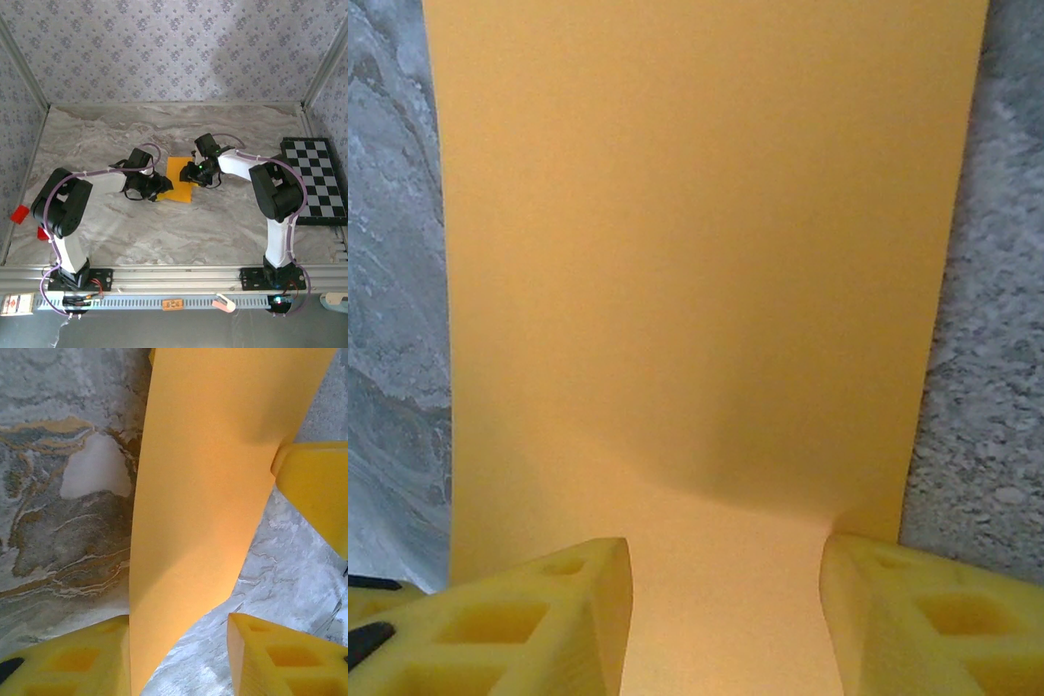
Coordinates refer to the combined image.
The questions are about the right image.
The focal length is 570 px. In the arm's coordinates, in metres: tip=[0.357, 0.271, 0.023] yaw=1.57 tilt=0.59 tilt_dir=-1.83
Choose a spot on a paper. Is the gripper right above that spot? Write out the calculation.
Paper: pixel (699, 258)
Where the gripper would land: (757, 538)
Offset right in the image ~ -0.009 m
Offset up in the image ~ 0.049 m
Image right, in the arm's axes = (cos(yaw), sin(yaw)) = (cos(1.57), sin(1.57)) = (0.001, 1.000)
Image up, in the arm's axes = (-sin(yaw), cos(yaw)) = (-1.000, 0.001)
Move = offset right * image right + offset up * image up = -0.009 * (0.001, 1.000) + 0.049 * (-1.000, 0.001) = (-0.049, -0.009) m
Target = tip + move = (0.357, 0.271) + (-0.049, -0.009) = (0.308, 0.262) m
Distance to move = sqrt((-0.049)**2 + (-0.009)**2) = 0.050 m
Lined up (within 0.02 m)? 0.050 >= 0.02, so no
